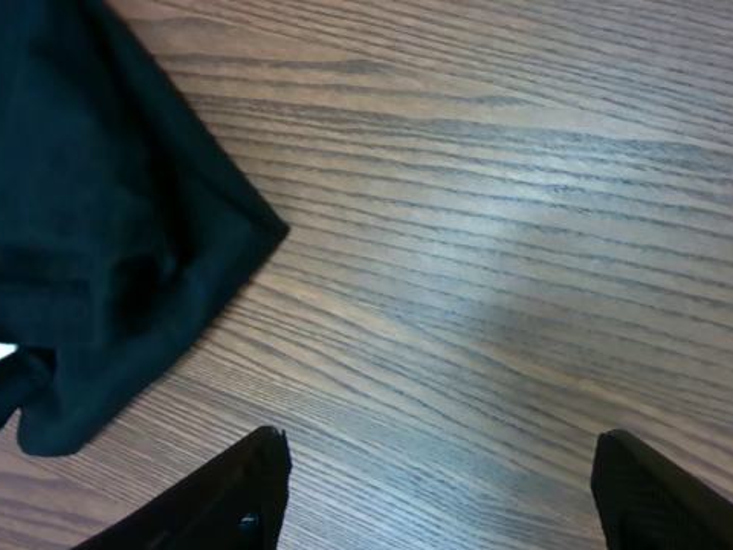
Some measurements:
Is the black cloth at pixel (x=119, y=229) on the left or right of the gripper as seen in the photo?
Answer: Left!
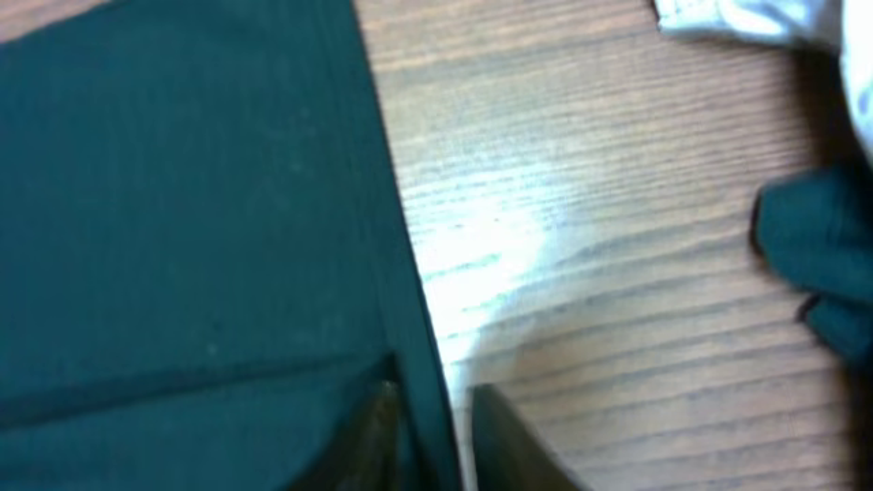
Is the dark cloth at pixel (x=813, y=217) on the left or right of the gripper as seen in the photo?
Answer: Right!
